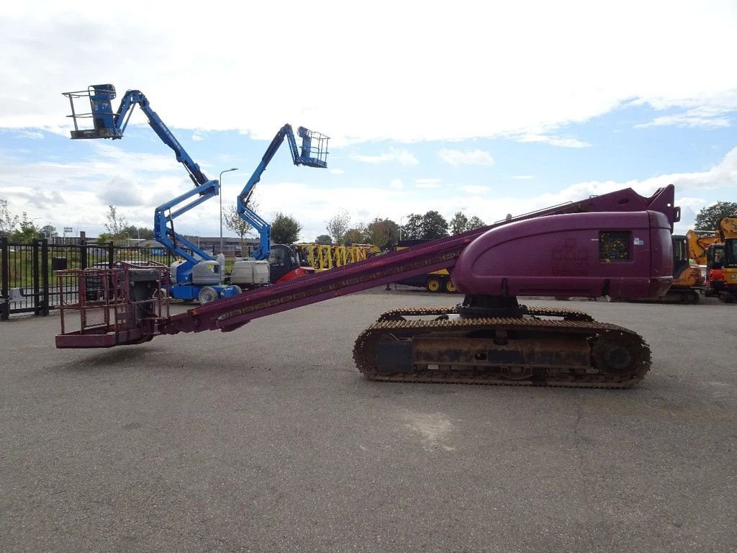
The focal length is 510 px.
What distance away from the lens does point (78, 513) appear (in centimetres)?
354

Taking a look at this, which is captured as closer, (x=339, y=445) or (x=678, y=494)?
(x=678, y=494)

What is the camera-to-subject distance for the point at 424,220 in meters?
70.1

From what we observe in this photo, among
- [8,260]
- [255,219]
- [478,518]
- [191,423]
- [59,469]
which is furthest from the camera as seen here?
[255,219]

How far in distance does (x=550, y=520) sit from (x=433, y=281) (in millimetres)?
21177

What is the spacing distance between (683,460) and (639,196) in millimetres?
3700

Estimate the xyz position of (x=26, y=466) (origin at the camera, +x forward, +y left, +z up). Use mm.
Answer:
(4305, 2891, -1606)

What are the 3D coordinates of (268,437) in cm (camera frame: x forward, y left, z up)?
(492, 97, -156)

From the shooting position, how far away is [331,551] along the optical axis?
122 inches

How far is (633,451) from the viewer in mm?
4586

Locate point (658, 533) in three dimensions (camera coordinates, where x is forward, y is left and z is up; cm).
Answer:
(328, -188, -166)

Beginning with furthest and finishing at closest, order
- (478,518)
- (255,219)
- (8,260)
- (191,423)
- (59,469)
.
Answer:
(255,219) > (8,260) > (191,423) > (59,469) > (478,518)

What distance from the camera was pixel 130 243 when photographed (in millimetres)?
42250

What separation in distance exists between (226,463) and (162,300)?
5.80 m

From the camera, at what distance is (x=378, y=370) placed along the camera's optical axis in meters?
6.94

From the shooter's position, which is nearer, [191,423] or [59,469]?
[59,469]

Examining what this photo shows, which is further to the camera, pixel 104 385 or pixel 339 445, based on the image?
pixel 104 385

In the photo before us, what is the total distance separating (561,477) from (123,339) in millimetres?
6831

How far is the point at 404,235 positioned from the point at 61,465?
222 feet

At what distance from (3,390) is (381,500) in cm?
568

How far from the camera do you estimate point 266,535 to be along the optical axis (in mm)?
3275

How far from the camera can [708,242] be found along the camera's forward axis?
2455 cm

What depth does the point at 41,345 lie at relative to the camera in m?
9.82
